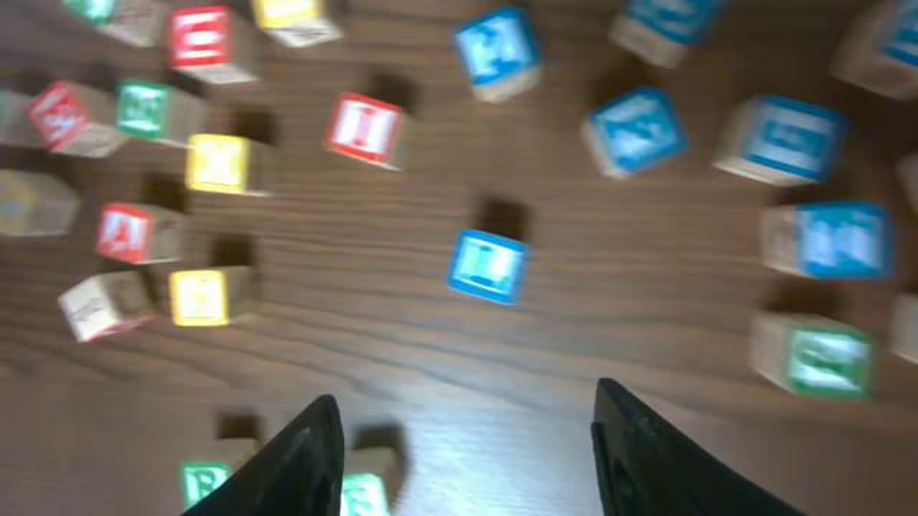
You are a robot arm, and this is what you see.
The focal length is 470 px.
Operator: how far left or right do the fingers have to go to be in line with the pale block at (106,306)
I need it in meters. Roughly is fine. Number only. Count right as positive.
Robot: -0.20
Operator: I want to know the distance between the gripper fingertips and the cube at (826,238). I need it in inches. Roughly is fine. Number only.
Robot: 8
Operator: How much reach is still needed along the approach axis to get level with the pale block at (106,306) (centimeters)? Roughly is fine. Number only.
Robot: 15
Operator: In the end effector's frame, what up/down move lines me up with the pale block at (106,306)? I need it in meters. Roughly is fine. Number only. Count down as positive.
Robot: 0.06
